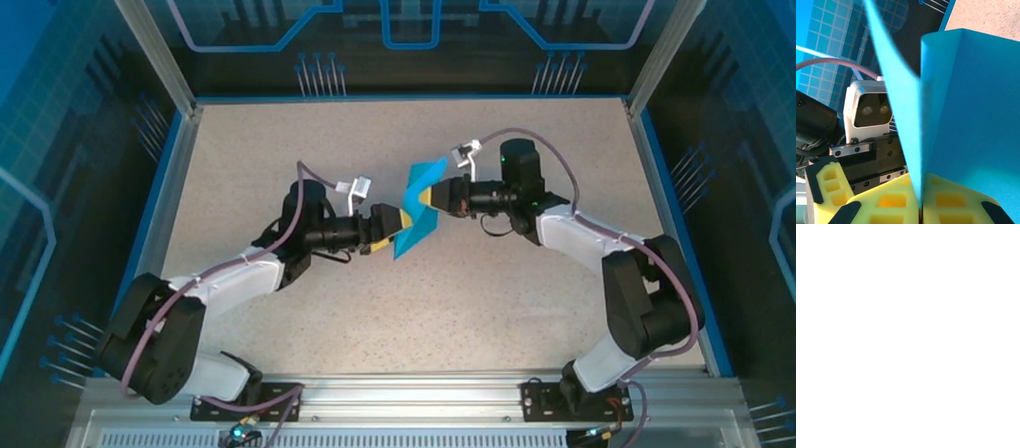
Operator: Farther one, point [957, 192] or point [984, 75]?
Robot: point [984, 75]
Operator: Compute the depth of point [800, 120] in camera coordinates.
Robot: around 21 centimeters
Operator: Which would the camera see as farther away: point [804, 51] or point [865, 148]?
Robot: point [804, 51]
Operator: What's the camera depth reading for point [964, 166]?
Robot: around 16 centimeters
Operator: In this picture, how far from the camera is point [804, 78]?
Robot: around 62 centimeters
